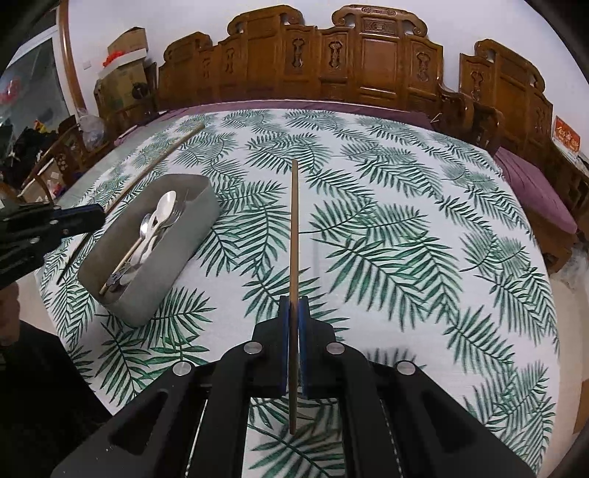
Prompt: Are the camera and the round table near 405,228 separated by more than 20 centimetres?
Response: Yep.

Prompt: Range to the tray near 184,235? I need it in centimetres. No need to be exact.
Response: 24 centimetres.

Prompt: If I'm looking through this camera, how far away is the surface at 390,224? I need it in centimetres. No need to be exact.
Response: 27 centimetres.

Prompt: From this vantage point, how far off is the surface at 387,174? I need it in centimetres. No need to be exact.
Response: 35 centimetres.

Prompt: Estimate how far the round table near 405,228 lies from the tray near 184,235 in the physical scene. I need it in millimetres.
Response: 273 millimetres.

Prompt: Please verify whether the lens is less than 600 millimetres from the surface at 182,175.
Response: Yep.

